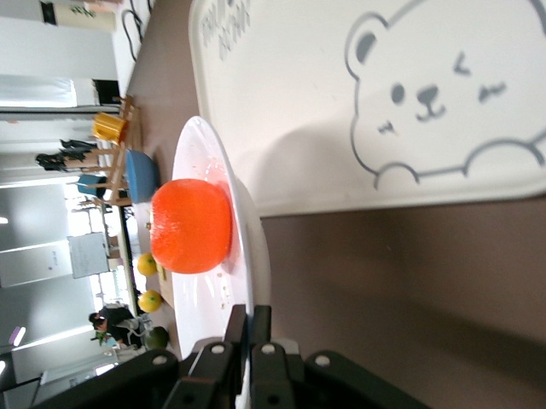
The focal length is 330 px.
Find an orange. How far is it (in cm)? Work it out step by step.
Location: (190, 233)
Edges: (191, 179), (191, 273)
Span in pixels = 273 - 179 = 94 px
Real span ≈ 6.5 cm
Distance = focal length × real span / span in pixels = 330 × 6.5 / 94 = 22.8 cm
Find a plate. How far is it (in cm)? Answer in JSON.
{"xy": [206, 297], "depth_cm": 28.7}
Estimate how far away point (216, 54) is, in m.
0.383
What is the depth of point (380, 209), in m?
0.203
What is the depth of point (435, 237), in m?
0.173
